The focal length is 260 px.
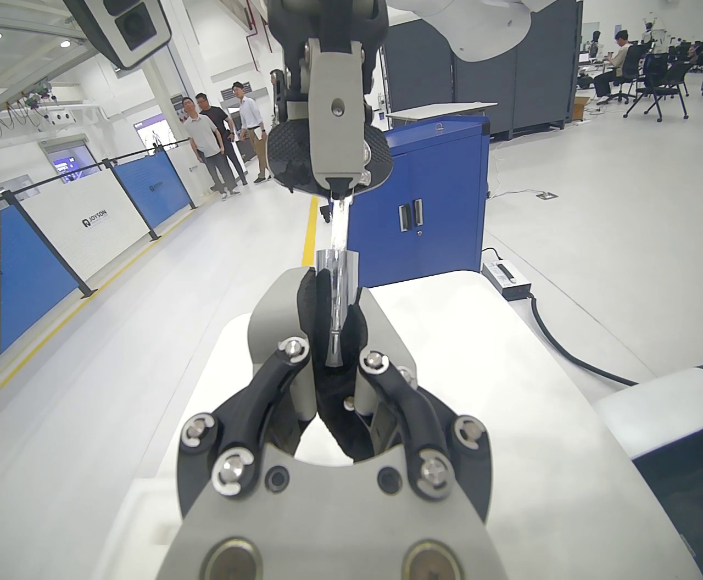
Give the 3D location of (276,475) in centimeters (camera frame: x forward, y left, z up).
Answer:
(6.3, 1.5, -4.4)

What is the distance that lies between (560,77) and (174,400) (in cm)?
521.9

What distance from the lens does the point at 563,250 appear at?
4.941 ft

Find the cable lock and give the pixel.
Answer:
(337, 265)

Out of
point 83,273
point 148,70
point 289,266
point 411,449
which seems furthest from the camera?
point 148,70

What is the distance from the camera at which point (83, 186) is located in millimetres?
2734

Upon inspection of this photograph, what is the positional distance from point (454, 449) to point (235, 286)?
2.118 meters

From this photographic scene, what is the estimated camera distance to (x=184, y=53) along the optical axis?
13.381ft

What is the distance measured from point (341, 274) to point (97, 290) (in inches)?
143.17

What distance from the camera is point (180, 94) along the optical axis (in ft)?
14.201

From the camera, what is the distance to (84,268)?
266.5cm

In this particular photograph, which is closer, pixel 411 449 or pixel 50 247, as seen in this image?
pixel 411 449

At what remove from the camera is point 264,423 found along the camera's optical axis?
7.2 cm

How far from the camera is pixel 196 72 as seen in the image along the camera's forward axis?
4.309 metres

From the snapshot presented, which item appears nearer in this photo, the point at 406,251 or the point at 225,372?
the point at 225,372

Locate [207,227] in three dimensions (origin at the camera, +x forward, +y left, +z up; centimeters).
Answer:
(354.2, 175.1, 91.6)

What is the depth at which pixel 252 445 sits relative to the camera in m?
0.065

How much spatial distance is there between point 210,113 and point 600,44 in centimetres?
654.4
